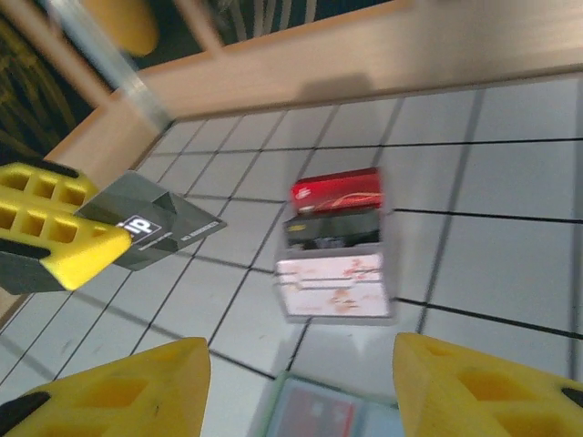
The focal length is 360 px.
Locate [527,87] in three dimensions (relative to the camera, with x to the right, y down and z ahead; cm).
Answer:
(27.3, -15.5, 41.0)

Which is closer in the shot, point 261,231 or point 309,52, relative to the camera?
point 261,231

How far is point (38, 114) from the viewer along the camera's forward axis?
65.7 cm

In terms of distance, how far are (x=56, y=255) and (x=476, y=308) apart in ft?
0.944

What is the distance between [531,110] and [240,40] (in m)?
0.437

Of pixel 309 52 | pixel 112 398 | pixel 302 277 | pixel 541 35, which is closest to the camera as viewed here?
pixel 112 398

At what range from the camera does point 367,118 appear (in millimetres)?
503

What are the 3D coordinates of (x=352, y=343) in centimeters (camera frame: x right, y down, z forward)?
(5.3, 10.5, 31.1)

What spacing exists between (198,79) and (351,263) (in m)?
0.558

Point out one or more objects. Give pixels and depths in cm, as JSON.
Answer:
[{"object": "white-pink card", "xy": [332, 282], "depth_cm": 31.6}, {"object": "thin grey credit card", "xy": [150, 223], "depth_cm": 17.8}]

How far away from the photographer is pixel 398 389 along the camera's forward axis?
8.9 centimetres

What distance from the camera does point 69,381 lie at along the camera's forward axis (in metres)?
0.069

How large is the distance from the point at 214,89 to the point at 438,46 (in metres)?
0.422

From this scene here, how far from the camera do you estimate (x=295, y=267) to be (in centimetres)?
32.8

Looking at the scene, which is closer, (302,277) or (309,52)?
(302,277)

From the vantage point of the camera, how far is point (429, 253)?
334 millimetres

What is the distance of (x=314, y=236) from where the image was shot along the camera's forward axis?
34.0 cm

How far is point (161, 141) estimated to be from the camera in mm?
761
